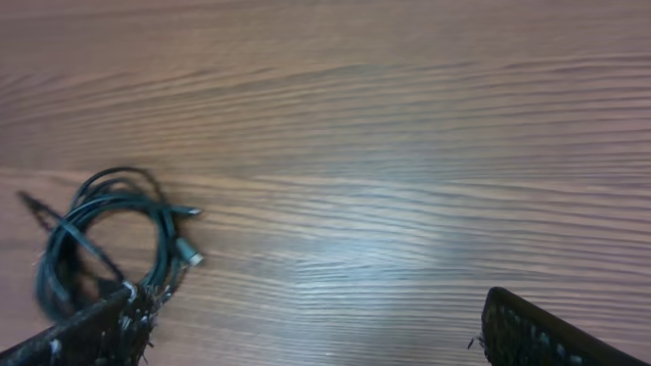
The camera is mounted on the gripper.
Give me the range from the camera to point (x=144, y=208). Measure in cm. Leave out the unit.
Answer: 30.7
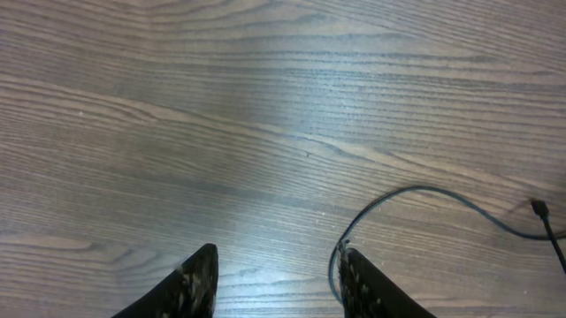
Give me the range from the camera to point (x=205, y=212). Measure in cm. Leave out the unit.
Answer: 31.2
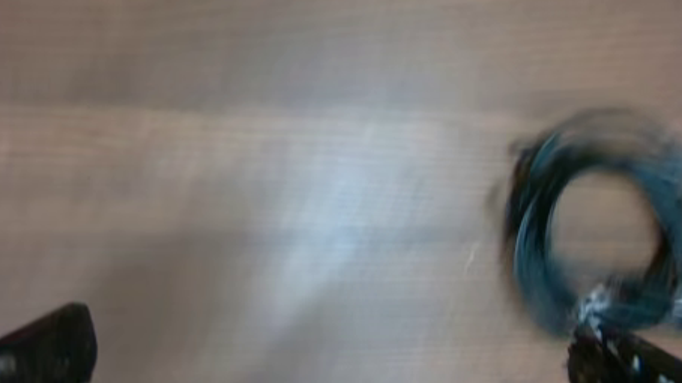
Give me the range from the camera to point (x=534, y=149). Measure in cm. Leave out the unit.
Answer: 31.1
